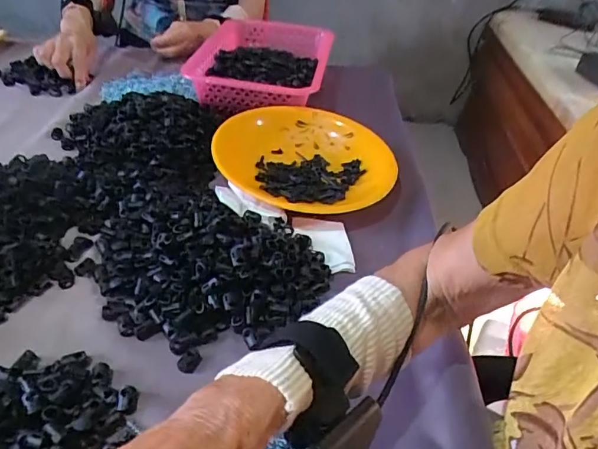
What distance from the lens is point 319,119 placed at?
28.12 inches

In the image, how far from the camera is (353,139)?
2.288 ft

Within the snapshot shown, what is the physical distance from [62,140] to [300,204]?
1.211 feet

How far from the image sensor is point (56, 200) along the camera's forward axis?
532 mm

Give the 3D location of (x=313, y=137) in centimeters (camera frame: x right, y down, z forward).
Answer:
(2.2, -13.2, 70.9)

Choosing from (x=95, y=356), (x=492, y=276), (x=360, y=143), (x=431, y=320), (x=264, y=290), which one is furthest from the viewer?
(x=360, y=143)

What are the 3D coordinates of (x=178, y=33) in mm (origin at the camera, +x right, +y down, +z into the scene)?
(-239, -378, 920)

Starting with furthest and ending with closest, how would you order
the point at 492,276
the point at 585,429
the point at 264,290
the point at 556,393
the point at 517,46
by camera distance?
the point at 517,46 → the point at 264,290 → the point at 492,276 → the point at 556,393 → the point at 585,429

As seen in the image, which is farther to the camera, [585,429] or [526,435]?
[526,435]

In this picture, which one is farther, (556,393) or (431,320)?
(431,320)

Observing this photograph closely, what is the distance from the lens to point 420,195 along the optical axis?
0.612m

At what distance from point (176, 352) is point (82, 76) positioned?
23.46 inches

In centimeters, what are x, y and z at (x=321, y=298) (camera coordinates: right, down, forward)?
(2.3, 7.7, 48.2)

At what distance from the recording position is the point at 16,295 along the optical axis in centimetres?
44.1

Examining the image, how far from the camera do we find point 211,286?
0.449 m

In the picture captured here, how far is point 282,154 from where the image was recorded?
2.186 feet

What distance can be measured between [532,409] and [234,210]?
1.165 feet

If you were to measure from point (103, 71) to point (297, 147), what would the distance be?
0.441 m

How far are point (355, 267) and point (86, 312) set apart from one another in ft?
0.914

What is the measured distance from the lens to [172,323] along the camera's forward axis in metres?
0.428

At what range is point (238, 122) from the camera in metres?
0.665

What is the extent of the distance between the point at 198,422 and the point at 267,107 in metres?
0.559
